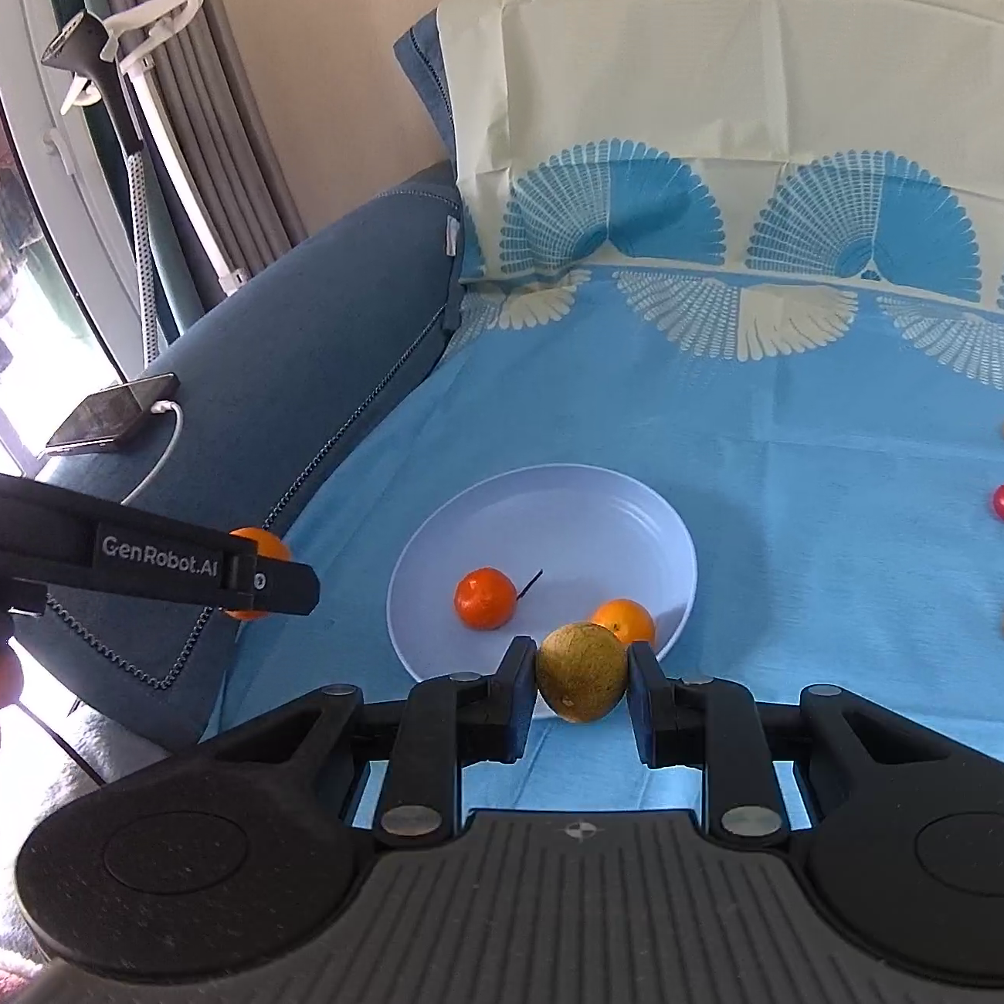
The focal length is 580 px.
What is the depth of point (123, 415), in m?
0.32
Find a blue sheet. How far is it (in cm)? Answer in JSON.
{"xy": [831, 479], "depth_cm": 39.6}
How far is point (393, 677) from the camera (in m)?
0.34
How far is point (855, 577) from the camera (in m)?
0.34
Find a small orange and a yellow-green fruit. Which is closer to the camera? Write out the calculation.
Small orange: pixel (634, 622), depth ≈ 30.9 cm
Yellow-green fruit: pixel (582, 660), depth ≈ 12.3 cm
Depths: 12.3 < 30.9
Closer: yellow-green fruit
